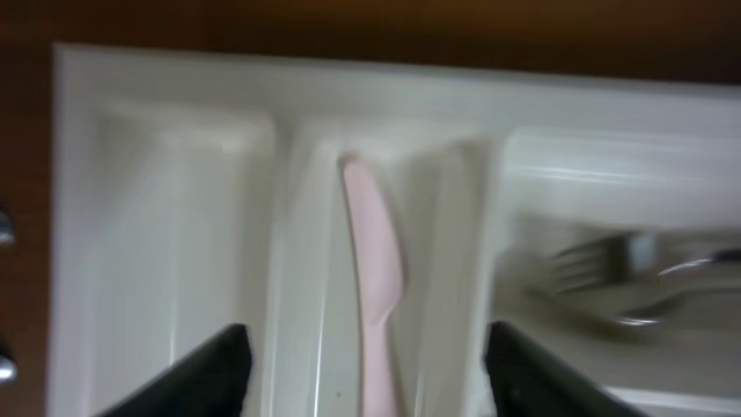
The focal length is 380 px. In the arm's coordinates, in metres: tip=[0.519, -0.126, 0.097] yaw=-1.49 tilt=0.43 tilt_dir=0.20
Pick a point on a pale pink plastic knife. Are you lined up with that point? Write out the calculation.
Pale pink plastic knife: at (379, 266)
Spot straight below the gripper: (379, 270)
Offset right in the picture ≈ 0.000 m
Offset up in the picture ≈ 0.002 m
Picture right, in the arm's axes = (cos(yaw), sin(yaw)) = (cos(-1.49), sin(-1.49)) = (0.081, -0.997)
Picture up, in the arm's axes = (-sin(yaw), cos(yaw)) = (0.997, 0.081)
Move = offset right · picture right + offset up · picture up = 0.000 · (0.081, -0.997) + 0.002 · (0.997, 0.081) = (0.002, 0.000) m
New position = tip + move = (0.519, -0.126) + (0.002, 0.000) = (0.521, -0.126) m
Distance to move = √(0.002² + 0.000²) = 0.002 m
Lined up (within 0.02 m)? 0.002 < 0.02, so yes
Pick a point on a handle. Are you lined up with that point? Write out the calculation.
Handle: at (379, 394)
Spot straight below the gripper: (379, 270)
Offset right in the picture ≈ 0.001 m
Offset up in the picture ≈ -0.065 m
Picture right, in the arm's axes = (cos(yaw), sin(yaw)) = (cos(-1.49), sin(-1.49)) = (0.081, -0.997)
Picture up, in the arm's axes = (-sin(yaw), cos(yaw)) = (0.997, 0.081)
Move = offset right · picture right + offset up · picture up = 0.001 · (0.081, -0.997) + (-0.065) · (0.997, 0.081) = (-0.065, -0.006) m
New position = tip + move = (0.519, -0.126) + (-0.065, -0.006) = (0.454, -0.132) m
Distance to move = √((-0.065)² + (-0.006)²) = 0.065 m
Lined up (within 0.02 m)? 0.065 ≥ 0.02, so no
